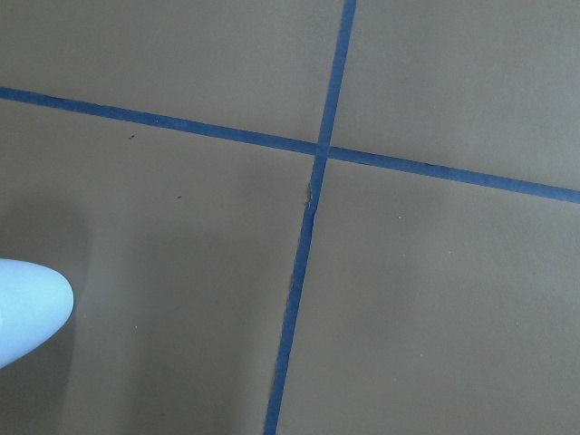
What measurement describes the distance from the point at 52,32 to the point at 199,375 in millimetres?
317

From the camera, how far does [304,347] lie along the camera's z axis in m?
0.342

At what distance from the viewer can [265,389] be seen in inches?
13.41

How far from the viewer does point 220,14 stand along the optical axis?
0.358m

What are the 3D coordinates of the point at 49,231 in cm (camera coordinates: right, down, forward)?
(-20.1, 1.3, 34.9)

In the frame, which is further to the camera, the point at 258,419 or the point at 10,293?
the point at 258,419

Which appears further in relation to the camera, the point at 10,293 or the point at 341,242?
the point at 341,242

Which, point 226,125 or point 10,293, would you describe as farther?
point 226,125

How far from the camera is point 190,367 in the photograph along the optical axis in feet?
1.123

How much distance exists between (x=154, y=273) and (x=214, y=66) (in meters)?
0.181

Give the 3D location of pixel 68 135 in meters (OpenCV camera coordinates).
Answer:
(-0.188, -0.068, 0.353)

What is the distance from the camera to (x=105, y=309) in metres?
0.345

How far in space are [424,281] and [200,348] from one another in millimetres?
191

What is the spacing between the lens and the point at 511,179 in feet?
1.139

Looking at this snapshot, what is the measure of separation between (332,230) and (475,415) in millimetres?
189

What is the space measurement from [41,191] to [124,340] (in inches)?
5.61

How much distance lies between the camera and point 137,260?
34.7cm

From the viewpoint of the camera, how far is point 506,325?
13.44 inches

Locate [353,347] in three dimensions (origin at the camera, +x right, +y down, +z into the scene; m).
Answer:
(0.051, 0.107, 0.342)

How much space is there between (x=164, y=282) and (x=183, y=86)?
6.50 inches

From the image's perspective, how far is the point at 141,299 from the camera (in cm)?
34.5
